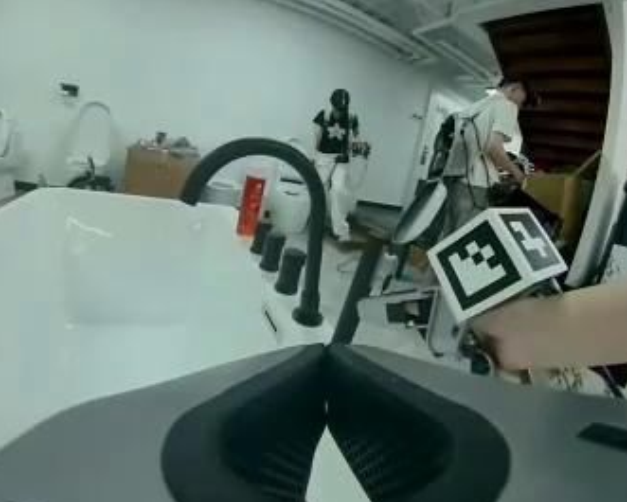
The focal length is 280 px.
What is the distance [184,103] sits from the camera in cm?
327.1

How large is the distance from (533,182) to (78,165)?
14.876 ft

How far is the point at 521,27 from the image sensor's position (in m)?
2.52

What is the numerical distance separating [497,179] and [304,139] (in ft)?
9.93

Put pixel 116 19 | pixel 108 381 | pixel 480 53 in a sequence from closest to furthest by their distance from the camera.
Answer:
pixel 108 381 < pixel 116 19 < pixel 480 53

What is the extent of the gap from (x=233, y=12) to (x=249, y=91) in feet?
3.83

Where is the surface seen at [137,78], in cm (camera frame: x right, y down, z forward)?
(-227.8, -210.0, 289.6)

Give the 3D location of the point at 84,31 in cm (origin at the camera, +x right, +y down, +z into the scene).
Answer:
(-290.9, -257.4, 234.8)

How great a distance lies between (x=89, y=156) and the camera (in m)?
2.51

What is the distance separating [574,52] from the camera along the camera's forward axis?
2.36 meters

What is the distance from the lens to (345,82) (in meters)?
4.13

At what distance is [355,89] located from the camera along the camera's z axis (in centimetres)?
425.8

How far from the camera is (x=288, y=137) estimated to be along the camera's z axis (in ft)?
13.34

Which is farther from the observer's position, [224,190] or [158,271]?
[224,190]

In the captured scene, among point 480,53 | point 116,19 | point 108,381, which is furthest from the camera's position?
point 480,53

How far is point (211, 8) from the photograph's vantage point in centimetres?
289.0

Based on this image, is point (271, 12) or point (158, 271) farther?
point (271, 12)

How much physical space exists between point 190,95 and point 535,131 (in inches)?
220.33

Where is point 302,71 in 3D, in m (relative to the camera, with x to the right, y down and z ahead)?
(-0.193, -2.691, 3.763)

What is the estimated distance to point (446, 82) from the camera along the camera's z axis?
5.02 m

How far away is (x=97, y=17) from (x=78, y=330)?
12.578ft

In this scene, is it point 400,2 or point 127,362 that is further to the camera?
point 400,2

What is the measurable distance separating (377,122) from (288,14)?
236.8 cm
